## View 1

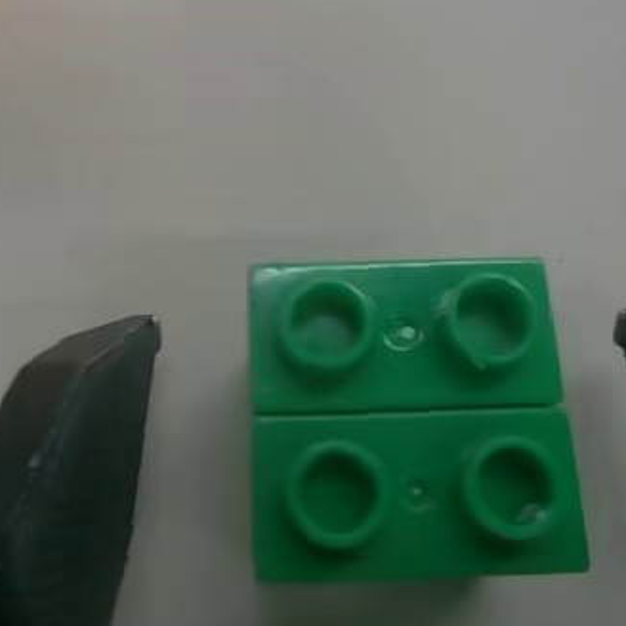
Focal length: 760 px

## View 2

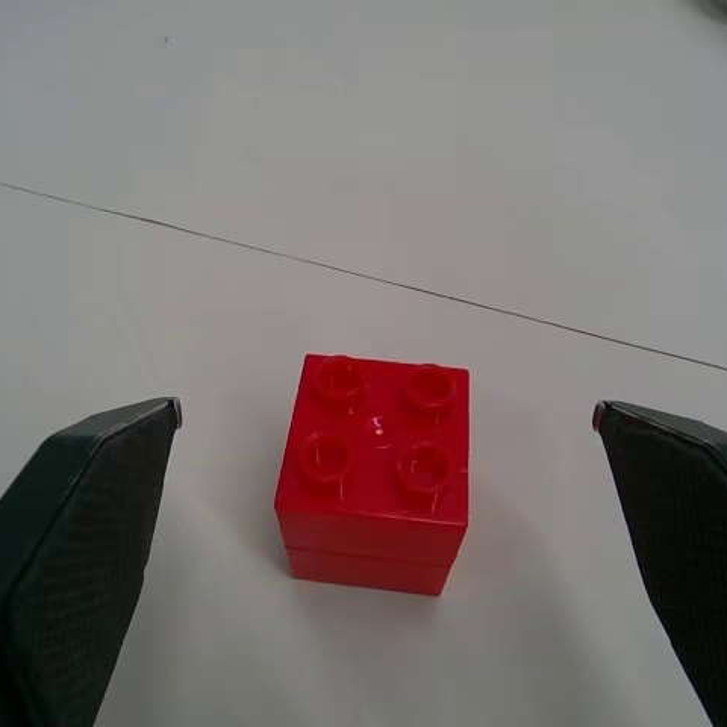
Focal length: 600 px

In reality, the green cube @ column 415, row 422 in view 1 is 36mm wide.
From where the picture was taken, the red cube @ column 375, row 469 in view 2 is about 101mm away.
